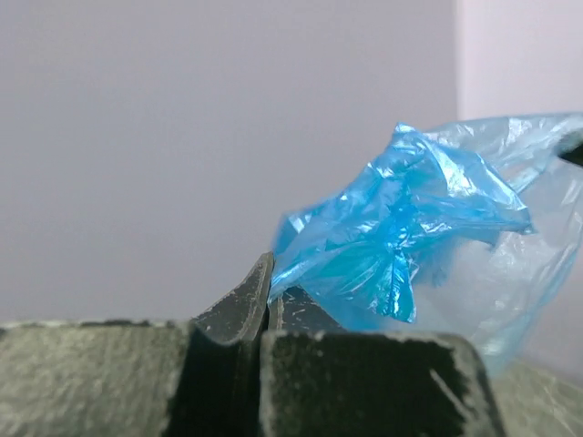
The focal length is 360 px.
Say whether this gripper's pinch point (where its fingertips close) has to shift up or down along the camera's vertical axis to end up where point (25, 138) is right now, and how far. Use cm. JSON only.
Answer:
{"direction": "up", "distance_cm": 9.5}

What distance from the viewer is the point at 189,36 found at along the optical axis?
389 millimetres

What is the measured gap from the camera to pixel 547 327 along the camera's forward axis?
2.510 ft

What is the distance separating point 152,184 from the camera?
1.365 feet

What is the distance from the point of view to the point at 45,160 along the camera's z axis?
1.143 ft

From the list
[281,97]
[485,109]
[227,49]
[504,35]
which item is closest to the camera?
[227,49]

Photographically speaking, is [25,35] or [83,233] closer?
[25,35]

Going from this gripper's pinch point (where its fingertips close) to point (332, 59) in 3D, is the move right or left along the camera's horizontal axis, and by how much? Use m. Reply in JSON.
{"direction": "right", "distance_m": 0.067}

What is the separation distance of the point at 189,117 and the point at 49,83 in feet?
0.455

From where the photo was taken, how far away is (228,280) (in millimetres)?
525

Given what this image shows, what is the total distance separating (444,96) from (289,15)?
0.376 m

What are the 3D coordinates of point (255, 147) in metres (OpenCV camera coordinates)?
(-0.047, -0.099, 0.483)

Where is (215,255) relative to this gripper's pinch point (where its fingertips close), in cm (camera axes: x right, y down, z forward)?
(-9.9, 3.1, 35.0)

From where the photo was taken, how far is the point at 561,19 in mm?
570

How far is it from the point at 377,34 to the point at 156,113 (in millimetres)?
356

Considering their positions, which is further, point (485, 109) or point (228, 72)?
point (485, 109)

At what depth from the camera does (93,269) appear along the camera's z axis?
16.10 inches

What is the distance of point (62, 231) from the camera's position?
14.87 inches

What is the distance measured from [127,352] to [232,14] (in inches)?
17.88

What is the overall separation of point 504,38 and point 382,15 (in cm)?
26.9

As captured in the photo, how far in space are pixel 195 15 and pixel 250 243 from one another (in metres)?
0.299

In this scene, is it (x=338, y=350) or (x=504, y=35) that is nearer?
(x=338, y=350)

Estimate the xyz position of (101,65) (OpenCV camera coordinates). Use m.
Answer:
(-0.187, -0.154, 0.349)

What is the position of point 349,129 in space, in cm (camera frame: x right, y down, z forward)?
(9.5, -14.6, 57.2)

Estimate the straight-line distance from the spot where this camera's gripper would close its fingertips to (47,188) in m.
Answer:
0.321

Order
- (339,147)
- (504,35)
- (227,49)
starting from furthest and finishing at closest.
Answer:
(504,35)
(339,147)
(227,49)

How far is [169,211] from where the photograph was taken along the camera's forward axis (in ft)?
1.441
